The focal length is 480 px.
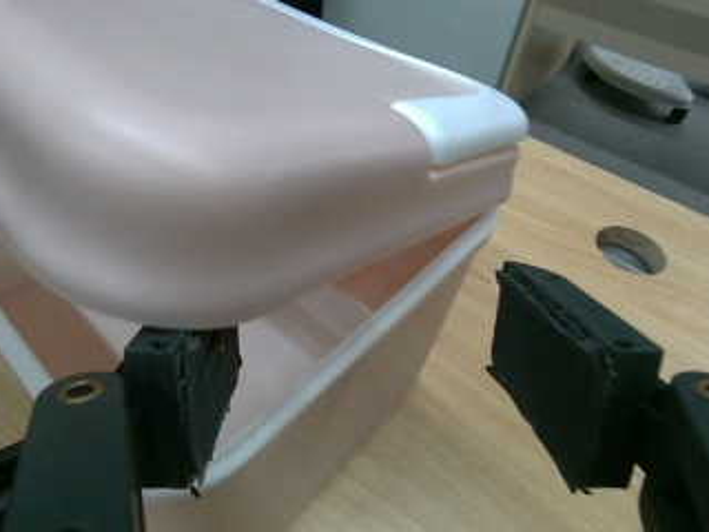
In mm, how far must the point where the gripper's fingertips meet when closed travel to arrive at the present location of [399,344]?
68

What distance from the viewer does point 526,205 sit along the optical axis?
1.267ft

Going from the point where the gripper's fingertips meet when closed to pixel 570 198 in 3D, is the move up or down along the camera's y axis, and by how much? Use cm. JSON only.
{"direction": "up", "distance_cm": 6.1}

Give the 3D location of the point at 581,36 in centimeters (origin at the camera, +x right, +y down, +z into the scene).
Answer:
(61.1, -61.9, 132.6)

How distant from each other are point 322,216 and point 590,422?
0.06m

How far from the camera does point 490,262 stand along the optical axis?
1.114 feet

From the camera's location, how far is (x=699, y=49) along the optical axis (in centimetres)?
119.6

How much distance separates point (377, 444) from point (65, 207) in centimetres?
19.7

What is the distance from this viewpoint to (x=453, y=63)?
1.57m

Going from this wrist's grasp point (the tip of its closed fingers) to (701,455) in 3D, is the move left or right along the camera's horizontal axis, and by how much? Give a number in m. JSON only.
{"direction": "right", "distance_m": 0.037}

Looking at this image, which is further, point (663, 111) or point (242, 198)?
point (663, 111)

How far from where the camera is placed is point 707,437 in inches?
2.24

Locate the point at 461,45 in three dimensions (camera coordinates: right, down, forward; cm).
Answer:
(33.3, -68.8, 151.8)

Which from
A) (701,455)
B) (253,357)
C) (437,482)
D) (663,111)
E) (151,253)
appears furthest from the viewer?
(663,111)

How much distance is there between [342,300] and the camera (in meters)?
0.28

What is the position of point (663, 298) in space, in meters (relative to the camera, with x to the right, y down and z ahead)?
(0.207, 0.022, 0.334)

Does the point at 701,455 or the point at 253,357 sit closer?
the point at 701,455

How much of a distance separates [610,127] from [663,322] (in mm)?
1571

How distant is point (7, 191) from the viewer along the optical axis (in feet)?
0.28

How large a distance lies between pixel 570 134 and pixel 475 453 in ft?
5.23

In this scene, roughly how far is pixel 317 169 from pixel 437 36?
1639 mm

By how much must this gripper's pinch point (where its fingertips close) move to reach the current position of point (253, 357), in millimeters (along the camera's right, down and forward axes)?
(-57, 43, 144)

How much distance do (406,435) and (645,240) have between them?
0.26m

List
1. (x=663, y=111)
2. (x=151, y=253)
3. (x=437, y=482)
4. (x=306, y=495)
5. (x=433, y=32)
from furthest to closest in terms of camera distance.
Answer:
(x=663, y=111) > (x=433, y=32) > (x=437, y=482) > (x=306, y=495) > (x=151, y=253)

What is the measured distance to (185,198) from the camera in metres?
0.09

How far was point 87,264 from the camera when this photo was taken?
0.286 ft
